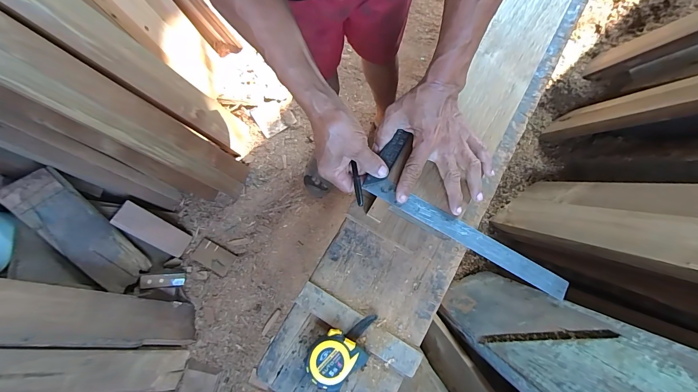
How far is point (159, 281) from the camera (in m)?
0.997
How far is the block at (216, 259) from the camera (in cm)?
107.3
